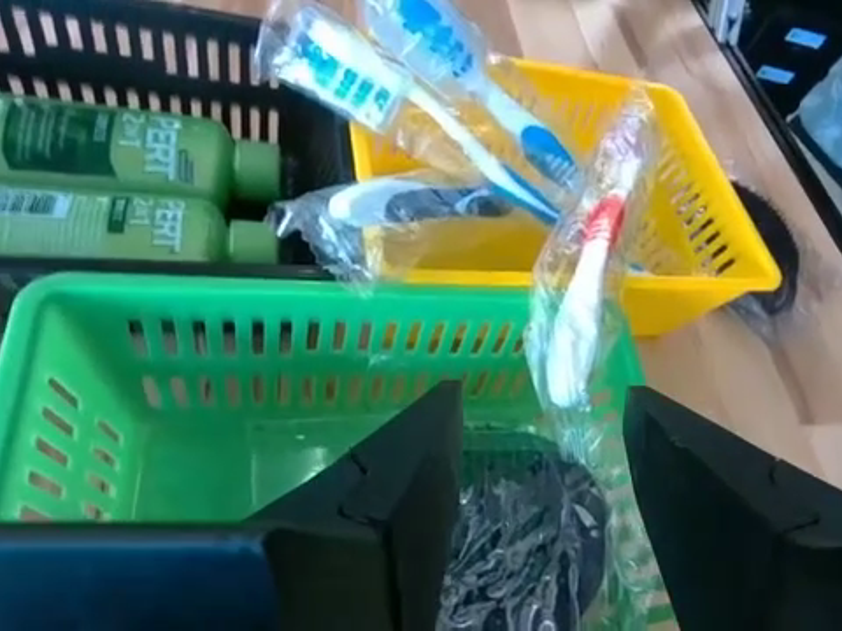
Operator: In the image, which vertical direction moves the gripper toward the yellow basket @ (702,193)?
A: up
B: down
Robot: A
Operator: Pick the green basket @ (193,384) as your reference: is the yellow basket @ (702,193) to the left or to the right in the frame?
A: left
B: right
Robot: B
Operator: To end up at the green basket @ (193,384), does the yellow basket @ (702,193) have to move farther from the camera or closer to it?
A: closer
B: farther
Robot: A
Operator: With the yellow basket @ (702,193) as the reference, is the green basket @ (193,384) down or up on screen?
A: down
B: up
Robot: A
